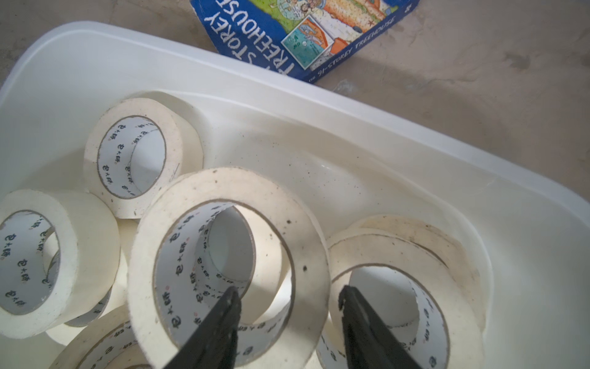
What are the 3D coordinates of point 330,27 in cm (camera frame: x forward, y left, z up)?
(20.6, -3.9, 14.5)

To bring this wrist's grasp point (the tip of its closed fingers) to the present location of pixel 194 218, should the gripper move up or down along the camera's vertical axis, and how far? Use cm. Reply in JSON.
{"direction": "up", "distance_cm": 3.1}

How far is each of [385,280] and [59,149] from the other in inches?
14.28

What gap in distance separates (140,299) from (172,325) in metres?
0.021

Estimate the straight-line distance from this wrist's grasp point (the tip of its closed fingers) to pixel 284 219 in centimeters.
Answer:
3.5

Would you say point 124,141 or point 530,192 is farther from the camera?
point 124,141

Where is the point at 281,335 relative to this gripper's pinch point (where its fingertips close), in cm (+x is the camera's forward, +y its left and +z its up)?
(-0.1, 0.5, -1.4)

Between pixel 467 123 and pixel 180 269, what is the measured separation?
0.902ft

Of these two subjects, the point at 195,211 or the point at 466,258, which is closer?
the point at 195,211

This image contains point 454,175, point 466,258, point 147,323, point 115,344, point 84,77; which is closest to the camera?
point 147,323

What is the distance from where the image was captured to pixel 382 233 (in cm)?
13.7

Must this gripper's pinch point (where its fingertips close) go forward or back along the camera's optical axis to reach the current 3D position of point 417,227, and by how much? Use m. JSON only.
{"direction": "forward", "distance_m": 0.069}

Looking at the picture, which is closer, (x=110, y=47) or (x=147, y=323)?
(x=147, y=323)

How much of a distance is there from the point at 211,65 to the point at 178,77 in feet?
0.236

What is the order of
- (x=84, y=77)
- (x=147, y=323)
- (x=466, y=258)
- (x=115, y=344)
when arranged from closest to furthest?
(x=147, y=323), (x=466, y=258), (x=115, y=344), (x=84, y=77)

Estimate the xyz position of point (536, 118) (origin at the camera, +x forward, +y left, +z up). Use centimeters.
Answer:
(19.3, -22.9, 5.6)

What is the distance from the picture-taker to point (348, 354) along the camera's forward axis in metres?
0.089

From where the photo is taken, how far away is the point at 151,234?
0.364 ft

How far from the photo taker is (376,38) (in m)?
0.224

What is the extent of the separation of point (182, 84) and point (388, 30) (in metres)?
0.228

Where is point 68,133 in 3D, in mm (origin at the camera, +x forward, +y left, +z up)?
(224, 243, 51)

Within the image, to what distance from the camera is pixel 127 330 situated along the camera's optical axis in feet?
0.603

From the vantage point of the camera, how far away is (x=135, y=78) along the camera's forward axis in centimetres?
23.6

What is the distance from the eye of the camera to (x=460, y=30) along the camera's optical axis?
212 mm

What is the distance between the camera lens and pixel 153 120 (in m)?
0.220

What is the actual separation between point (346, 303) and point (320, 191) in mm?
127

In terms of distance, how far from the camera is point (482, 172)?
4.62 inches
